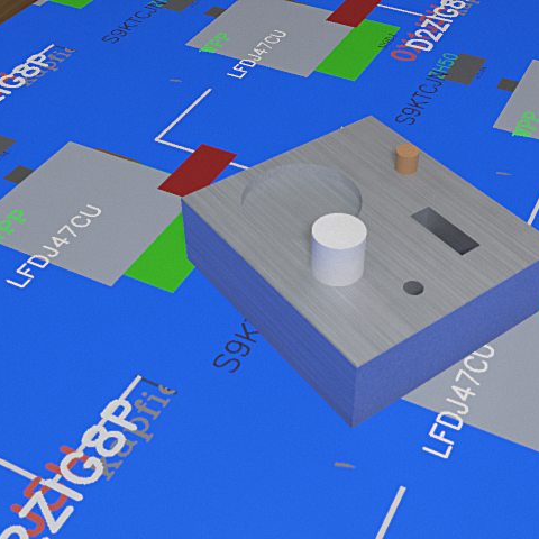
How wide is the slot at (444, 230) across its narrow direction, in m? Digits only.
0.01
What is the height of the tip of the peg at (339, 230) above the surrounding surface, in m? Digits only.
0.02
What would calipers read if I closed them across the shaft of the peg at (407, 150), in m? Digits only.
0.01
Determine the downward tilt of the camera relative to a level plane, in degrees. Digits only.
43
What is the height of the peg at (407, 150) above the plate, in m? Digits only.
0.01
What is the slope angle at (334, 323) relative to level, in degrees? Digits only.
0
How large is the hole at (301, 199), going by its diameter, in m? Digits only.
0.05
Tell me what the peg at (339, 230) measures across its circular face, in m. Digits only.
0.02
